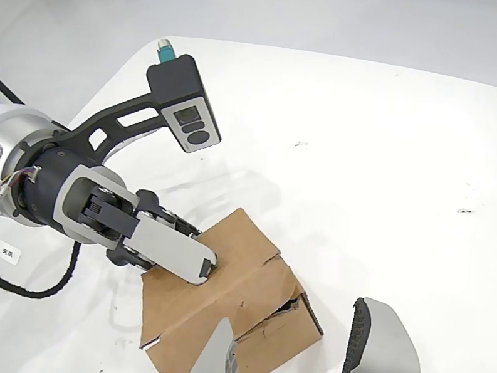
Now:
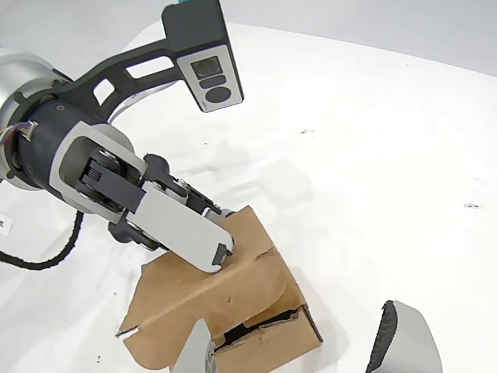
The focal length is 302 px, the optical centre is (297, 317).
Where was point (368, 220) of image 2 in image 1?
[363, 228]
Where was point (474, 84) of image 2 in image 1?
[463, 90]
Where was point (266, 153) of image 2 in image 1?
[260, 166]
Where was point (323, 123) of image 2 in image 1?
[316, 134]
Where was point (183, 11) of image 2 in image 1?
moved
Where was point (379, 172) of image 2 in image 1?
[372, 180]
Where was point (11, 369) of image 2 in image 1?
out of view
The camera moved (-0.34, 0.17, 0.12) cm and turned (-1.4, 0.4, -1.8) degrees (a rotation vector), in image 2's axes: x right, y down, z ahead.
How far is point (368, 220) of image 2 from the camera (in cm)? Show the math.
In image 1: (363, 228)
Lens distortion: small
With the camera's turn undone = (363, 228) rotated by (1.4, -0.4, 1.8) degrees = (364, 222)
Shift in x = 364 - 368 = -4 px, too small to triangulate
Estimated depth ≈ 25.6 cm
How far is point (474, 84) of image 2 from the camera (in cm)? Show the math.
In image 1: (463, 90)
Lens distortion: too large to triangulate
Estimated depth ≈ 27.1 cm
